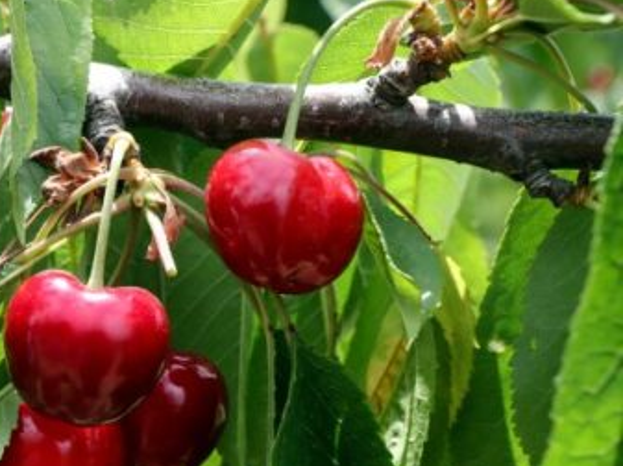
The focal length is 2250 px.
**How much distance separates the camera from the cherry stem at 324,49? Use metres. Roughly is fine.**
The distance between the lens and the cherry stem at 324,49 is 0.37 meters.

**Tell me the distance between the camera and the cluster of cherries at 124,335. Use metres. Roughly is fine.**
Relative to the camera, the cluster of cherries at 124,335 sits at a depth of 0.33 meters.

